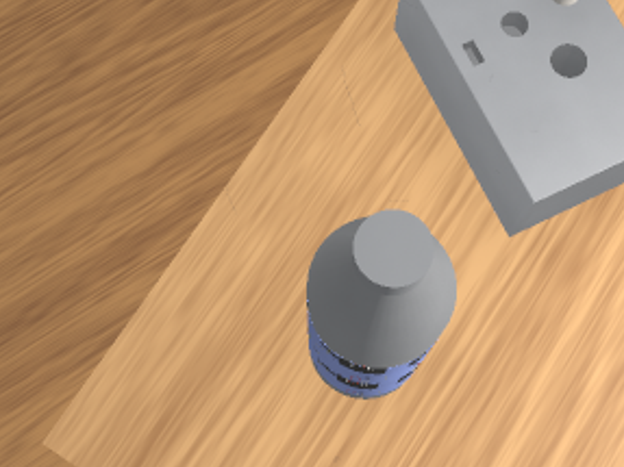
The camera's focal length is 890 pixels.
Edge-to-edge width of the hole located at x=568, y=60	2.1 centimetres
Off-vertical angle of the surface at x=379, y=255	90 degrees
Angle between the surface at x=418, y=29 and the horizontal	90 degrees
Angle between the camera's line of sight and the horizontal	73 degrees
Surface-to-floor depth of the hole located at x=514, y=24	1.5 centimetres
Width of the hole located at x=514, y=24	1.6 centimetres
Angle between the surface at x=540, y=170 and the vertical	90 degrees
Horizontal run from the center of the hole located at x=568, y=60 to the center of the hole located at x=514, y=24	3.6 centimetres
